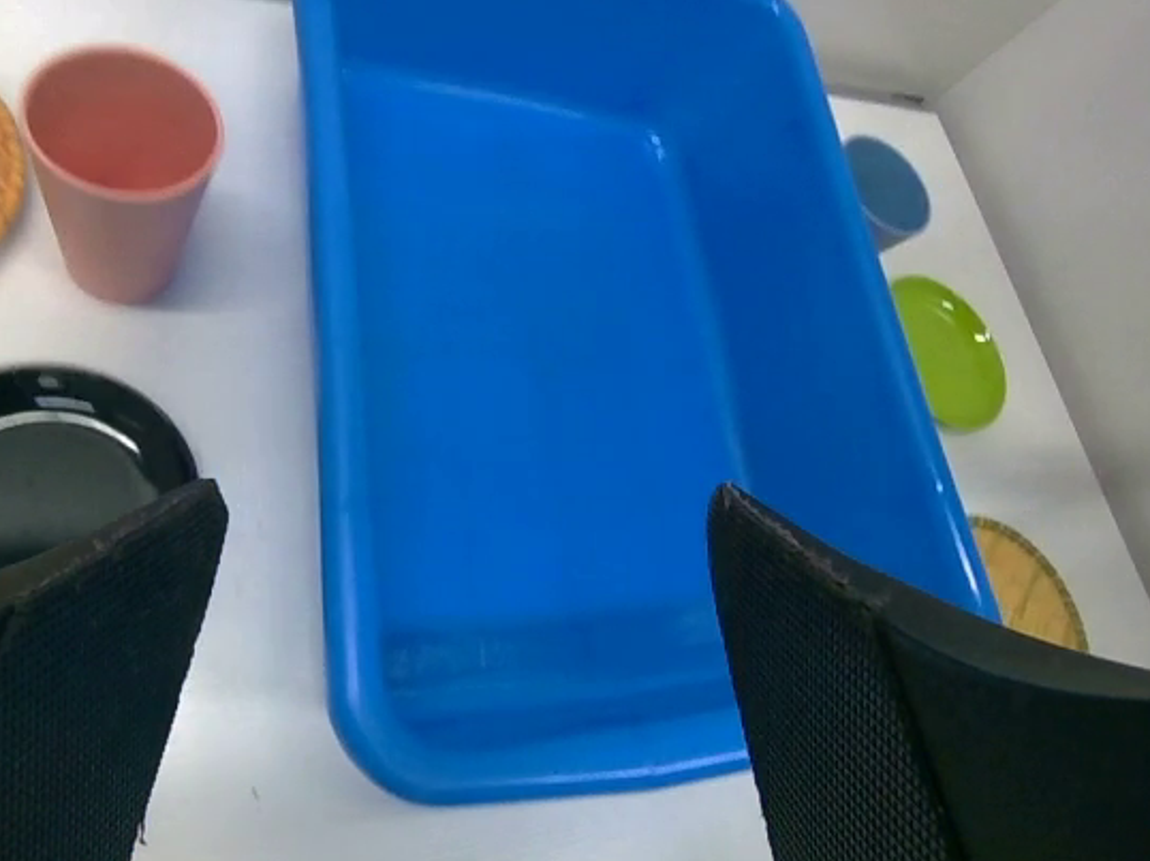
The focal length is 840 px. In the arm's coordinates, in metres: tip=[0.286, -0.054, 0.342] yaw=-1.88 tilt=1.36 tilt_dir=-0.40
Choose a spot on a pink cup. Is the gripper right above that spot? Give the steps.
Pink cup: pixel (120, 124)
Where the gripper would land: (223, 696)
Offset right in the image ≈ -0.103 m
Offset up in the image ≈ 0.266 m
Image right, in the arm's axes = (cos(yaw), sin(yaw)) = (cos(-1.88), sin(-1.88)) = (-0.304, -0.953)
Image up, in the arm's axes = (-sin(yaw), cos(yaw)) = (0.953, -0.304)
Move = offset right × image right + offset up × image up = -0.103 × (-0.304, -0.953) + 0.266 × (0.953, -0.304) = (0.285, 0.017) m
Goal = tip + move = (0.286, -0.054) + (0.285, 0.017) = (0.571, -0.037) m
Distance to move = √(0.285² + 0.017²) = 0.286 m
Lined up (within 0.02 m)? 0.286 ≥ 0.02, so no
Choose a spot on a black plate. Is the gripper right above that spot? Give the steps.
Black plate: pixel (26, 458)
Where the gripper would land: (223, 696)
Offset right in the image ≈ -0.114 m
Offset up in the image ≈ 0.106 m
Image right, in the arm's axes = (cos(yaw), sin(yaw)) = (cos(-1.88), sin(-1.88)) = (-0.304, -0.953)
Image up, in the arm's axes = (-sin(yaw), cos(yaw)) = (0.953, -0.304)
Move = offset right × image right + offset up × image up = -0.114 × (-0.304, -0.953) + 0.106 × (0.953, -0.304) = (0.136, 0.076) m
Goal = tip + move = (0.286, -0.054) + (0.136, 0.076) = (0.422, 0.022) m
Distance to move = √(0.136² + 0.076²) = 0.156 m
Lined up (within 0.02 m)? 0.156 ≥ 0.02, so no
